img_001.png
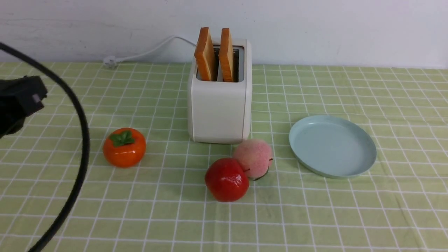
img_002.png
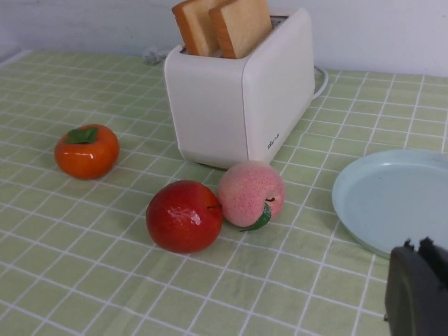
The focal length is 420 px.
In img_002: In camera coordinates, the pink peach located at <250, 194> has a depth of 45.6 cm.
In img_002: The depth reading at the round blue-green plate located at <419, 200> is 49.0 cm.
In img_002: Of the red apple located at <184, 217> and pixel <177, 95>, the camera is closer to the red apple located at <184, 217>.
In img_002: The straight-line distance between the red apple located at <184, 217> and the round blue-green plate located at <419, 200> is 27.7 cm.
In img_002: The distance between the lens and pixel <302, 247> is 46.4 cm.
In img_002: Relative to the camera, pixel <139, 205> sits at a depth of 57.0 cm.
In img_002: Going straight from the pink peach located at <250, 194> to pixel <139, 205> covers 18.3 cm.
